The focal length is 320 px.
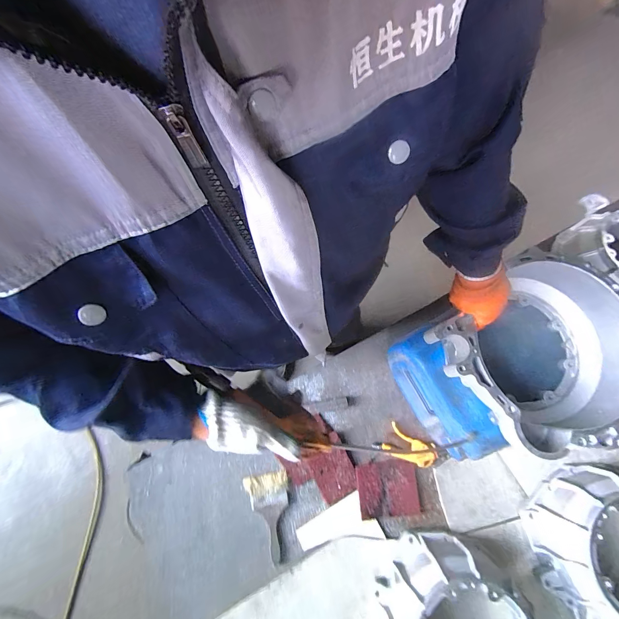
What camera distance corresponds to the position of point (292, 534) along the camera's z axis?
0.799m

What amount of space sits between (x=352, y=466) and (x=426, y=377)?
1.096 ft

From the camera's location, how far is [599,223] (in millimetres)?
873

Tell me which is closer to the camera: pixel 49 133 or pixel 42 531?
pixel 49 133

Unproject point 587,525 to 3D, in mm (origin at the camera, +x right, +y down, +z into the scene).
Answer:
(596, 462, 680)

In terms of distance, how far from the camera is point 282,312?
25.1cm

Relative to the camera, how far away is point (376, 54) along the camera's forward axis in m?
0.164

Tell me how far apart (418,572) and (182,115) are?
940 mm

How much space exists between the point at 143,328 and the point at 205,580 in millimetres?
868

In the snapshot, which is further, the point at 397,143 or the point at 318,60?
the point at 397,143

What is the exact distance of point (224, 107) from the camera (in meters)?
0.138

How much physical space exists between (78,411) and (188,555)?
705 mm

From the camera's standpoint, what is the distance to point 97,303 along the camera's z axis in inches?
7.42

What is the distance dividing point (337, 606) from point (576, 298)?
0.880 metres

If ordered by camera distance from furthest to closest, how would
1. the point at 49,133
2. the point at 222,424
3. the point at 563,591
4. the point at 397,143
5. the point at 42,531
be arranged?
the point at 42,531
the point at 563,591
the point at 222,424
the point at 397,143
the point at 49,133

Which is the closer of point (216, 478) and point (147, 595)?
point (216, 478)

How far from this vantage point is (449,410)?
25.17 inches

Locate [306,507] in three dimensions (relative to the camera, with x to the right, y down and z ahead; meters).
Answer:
(-0.007, 0.508, 0.817)

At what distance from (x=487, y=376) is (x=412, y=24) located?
0.511m

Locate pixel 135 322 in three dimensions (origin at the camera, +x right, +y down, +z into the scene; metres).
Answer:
(-0.114, 0.008, 0.209)

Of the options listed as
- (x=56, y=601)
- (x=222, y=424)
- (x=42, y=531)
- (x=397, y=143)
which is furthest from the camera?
(x=42, y=531)

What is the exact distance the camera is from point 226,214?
0.192m

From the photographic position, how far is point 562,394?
64.1 cm
